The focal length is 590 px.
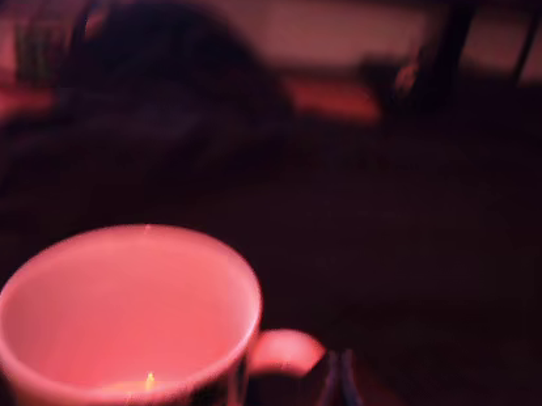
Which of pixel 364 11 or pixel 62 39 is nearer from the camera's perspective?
pixel 62 39

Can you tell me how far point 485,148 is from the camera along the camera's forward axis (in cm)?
48.4

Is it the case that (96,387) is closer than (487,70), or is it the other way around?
(96,387)

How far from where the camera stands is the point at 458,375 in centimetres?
28.5

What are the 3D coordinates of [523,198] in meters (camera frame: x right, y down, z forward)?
(0.189, -0.004, 0.434)

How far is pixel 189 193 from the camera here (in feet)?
1.263

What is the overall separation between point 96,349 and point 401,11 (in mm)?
543

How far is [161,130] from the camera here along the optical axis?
1.295 ft

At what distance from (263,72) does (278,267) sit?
0.778ft

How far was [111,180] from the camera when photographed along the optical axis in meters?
0.358

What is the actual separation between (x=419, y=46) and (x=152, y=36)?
0.326 m

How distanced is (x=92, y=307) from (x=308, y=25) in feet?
1.661

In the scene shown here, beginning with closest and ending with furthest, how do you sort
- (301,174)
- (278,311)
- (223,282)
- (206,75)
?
(223,282) < (278,311) < (301,174) < (206,75)

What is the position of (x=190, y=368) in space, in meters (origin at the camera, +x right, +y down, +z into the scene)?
(-0.033, 0.069, 0.245)

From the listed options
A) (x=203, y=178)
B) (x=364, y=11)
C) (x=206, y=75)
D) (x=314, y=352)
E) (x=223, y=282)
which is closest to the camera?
(x=314, y=352)

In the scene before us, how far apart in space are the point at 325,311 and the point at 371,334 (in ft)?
0.093

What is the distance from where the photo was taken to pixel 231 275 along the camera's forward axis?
21.7 cm

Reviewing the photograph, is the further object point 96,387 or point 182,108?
point 182,108

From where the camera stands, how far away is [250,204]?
1.288 ft

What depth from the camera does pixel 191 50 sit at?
1.642 ft

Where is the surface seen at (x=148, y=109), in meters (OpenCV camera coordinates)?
(-0.084, -0.064, 0.422)

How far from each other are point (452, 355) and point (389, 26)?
464 mm

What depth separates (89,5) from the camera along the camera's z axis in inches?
22.07
